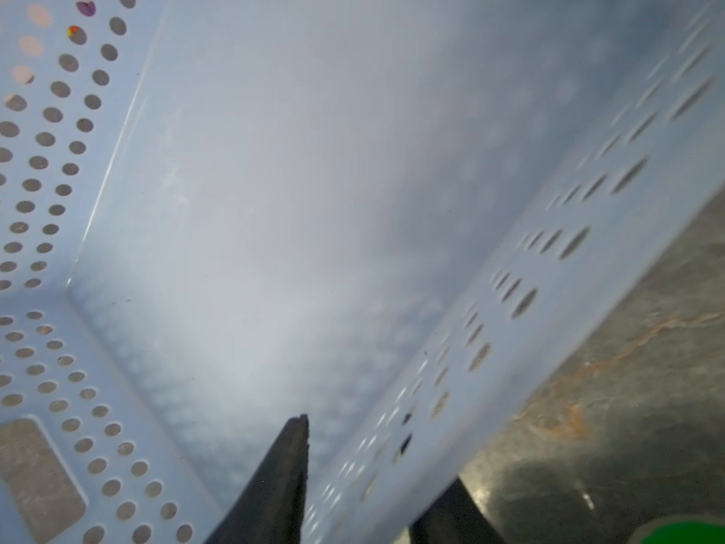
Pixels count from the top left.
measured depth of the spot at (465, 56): 0.120m
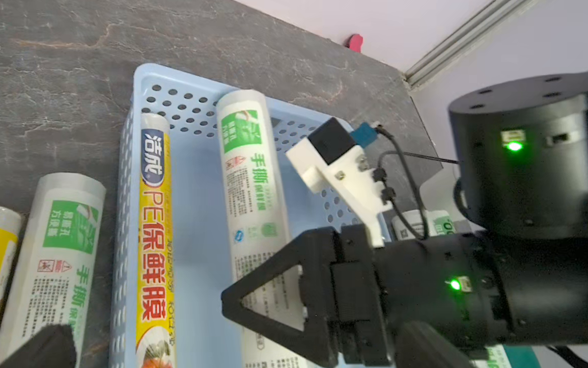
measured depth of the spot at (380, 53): 0.795m
